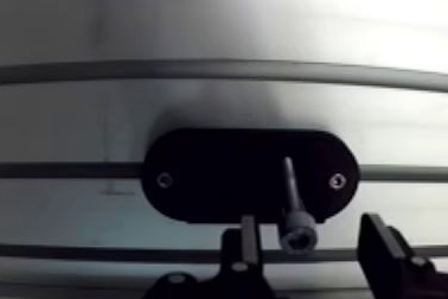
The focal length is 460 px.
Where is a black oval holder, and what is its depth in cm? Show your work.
Pixel: (204, 177)
Opposite edges: (141, 174), (359, 179)
Size in pixels = √((359 − 141)² + (179 − 174)²) = 218 px
Real size ≈ 10.4 cm
Depth = focal length × real size / size in pixels = 460 × 10.4 / 218 = 21.9 cm
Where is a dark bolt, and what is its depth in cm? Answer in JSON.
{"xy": [296, 228], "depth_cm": 17.3}
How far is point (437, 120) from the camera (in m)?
0.213
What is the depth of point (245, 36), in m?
0.192
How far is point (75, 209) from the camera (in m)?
0.227
